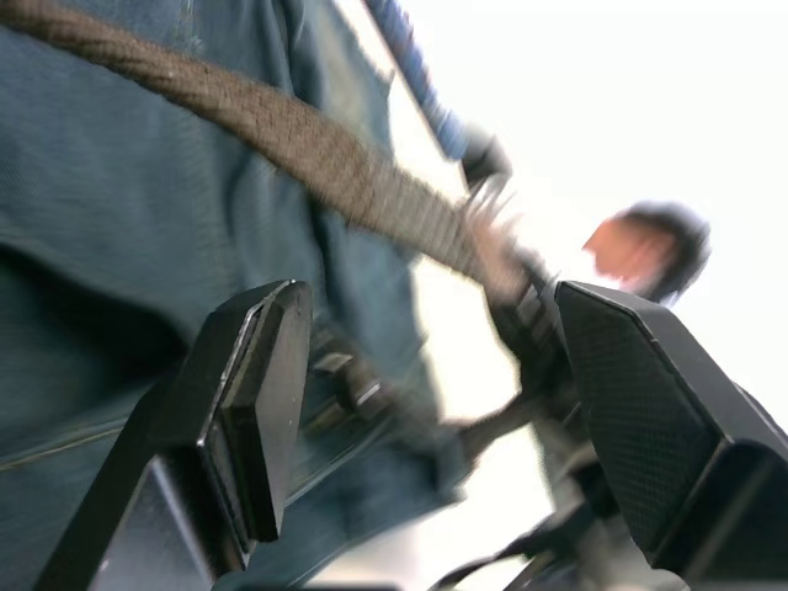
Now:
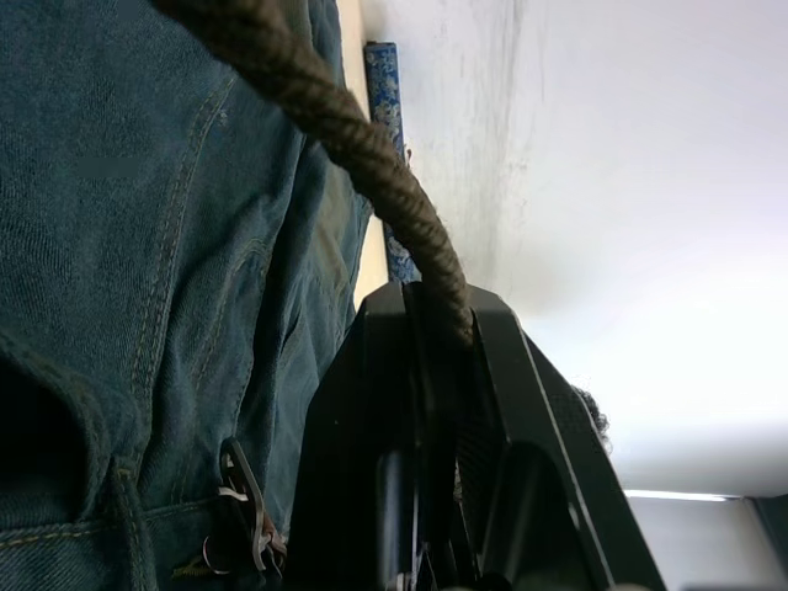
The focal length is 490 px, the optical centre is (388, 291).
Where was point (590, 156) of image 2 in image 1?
out of view
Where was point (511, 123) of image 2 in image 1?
out of view
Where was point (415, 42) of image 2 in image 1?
out of view
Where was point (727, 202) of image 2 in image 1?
out of view
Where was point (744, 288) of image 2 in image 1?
out of view
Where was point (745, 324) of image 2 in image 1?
out of view
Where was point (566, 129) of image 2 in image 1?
out of view
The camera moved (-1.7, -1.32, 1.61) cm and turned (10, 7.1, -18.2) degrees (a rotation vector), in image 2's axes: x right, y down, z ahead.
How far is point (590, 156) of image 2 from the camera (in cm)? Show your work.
Match in image 1: out of view, so can't triangulate
Depth ~ 76.5 cm
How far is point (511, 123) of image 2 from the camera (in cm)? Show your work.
Match in image 1: out of view, so can't triangulate
Depth ~ 73.2 cm
